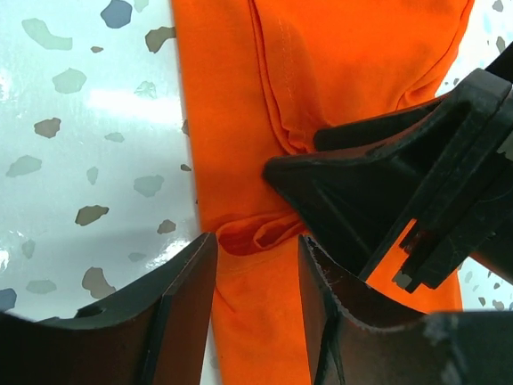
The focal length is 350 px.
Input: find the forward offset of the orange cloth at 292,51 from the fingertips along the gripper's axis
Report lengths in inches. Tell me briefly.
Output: 4.4 inches more.
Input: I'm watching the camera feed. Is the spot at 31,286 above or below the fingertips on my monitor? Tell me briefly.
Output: In the picture, the spot at 31,286 is below the fingertips.
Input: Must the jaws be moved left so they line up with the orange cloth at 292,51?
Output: No.
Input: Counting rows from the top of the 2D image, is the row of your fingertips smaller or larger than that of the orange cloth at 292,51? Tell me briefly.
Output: The row number is larger for the fingertips.
